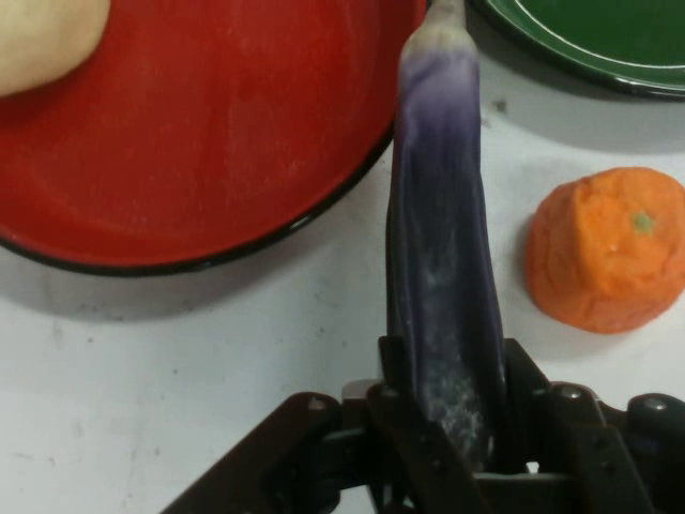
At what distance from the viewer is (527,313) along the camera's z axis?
273mm

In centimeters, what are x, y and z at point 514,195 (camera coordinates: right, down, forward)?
(7.7, -2.7, 29.1)

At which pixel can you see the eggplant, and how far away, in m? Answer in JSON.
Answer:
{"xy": [441, 269], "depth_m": 0.169}

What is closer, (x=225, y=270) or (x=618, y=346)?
(x=618, y=346)

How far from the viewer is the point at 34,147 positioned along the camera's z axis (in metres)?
0.314

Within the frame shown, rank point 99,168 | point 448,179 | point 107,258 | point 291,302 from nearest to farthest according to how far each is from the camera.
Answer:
point 448,179 < point 107,258 < point 291,302 < point 99,168

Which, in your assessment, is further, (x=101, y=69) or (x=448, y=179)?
(x=101, y=69)

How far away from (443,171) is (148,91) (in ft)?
0.648

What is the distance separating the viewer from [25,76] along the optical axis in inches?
11.67

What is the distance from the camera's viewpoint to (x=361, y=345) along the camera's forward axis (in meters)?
0.273

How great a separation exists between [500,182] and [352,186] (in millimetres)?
73

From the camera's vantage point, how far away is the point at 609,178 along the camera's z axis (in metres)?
0.237

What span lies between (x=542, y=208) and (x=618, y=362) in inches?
2.74

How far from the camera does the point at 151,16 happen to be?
1.093ft

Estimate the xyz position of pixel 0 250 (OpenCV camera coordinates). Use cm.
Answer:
(-15.6, -0.3, 29.7)

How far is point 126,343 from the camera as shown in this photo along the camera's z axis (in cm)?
28.0

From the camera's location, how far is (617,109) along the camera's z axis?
0.985 feet

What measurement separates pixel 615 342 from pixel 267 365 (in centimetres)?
14.4
